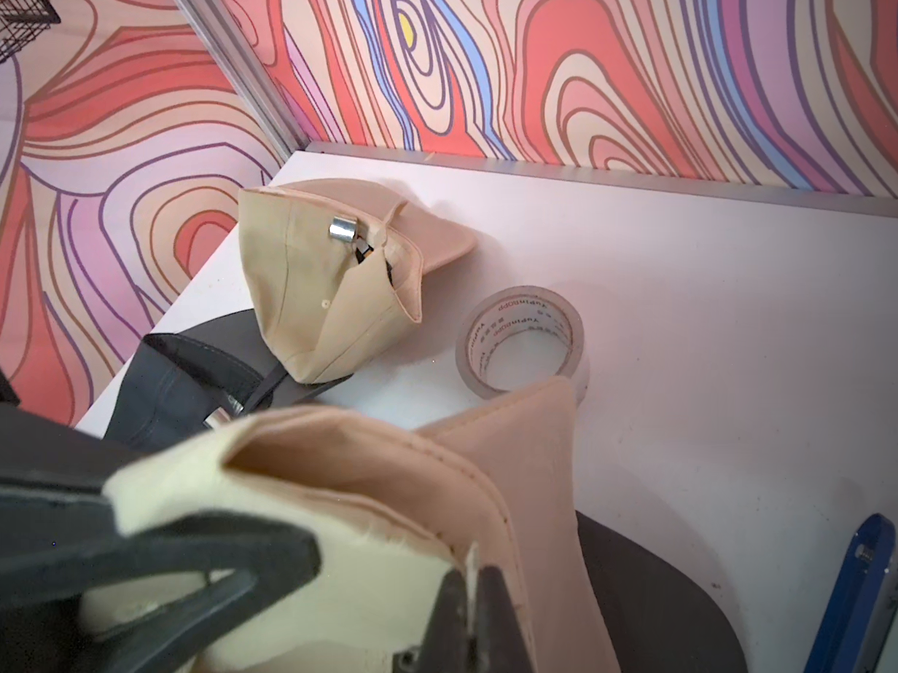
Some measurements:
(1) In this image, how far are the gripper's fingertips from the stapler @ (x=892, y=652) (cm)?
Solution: About 26.5 cm.
